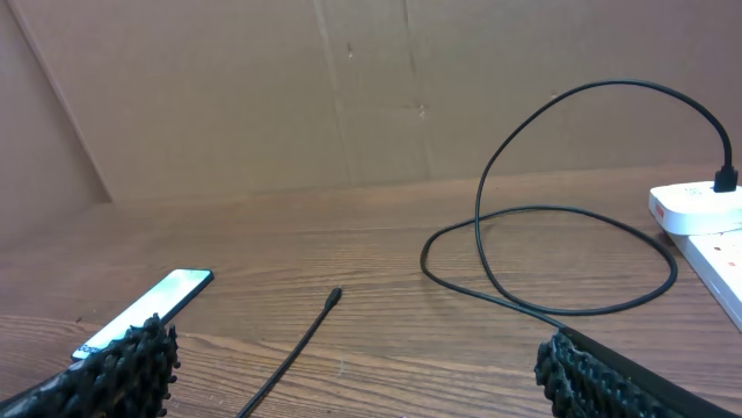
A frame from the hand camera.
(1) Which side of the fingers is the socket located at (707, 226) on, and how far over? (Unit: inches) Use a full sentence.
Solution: Measured sideways from the fingers, the position of the socket located at (707, 226) is 11.9 in to the right.
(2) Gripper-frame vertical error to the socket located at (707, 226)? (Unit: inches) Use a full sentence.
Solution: In gripper coordinates, the vertical correction needed to align with the socket located at (707, 226) is 3.2 in down.
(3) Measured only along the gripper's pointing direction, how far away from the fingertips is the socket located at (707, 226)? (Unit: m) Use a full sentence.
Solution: Along the tool axis, the socket located at (707, 226) sits beyond the tool tip by 0.225 m.
